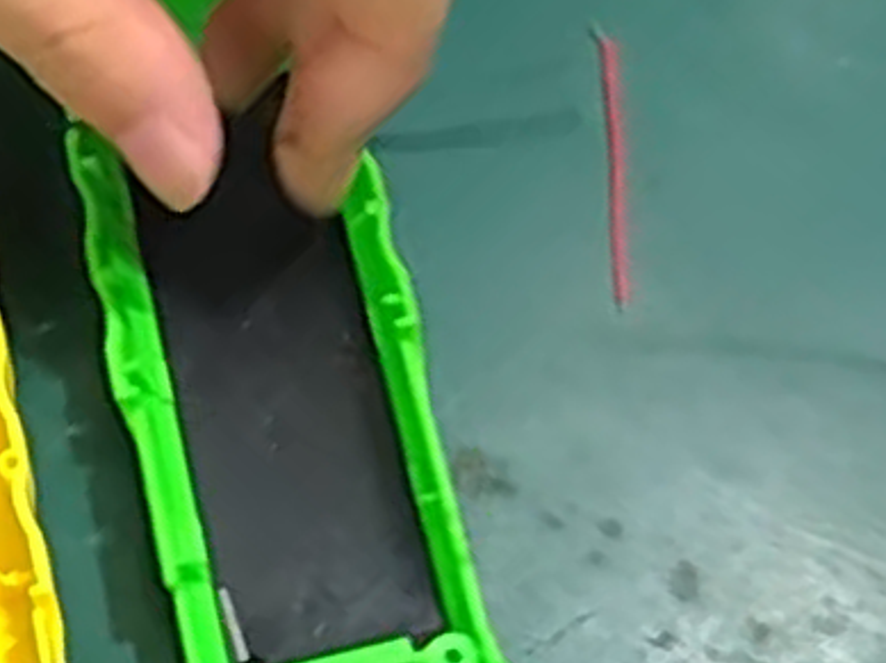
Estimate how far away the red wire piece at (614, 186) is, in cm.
23.0
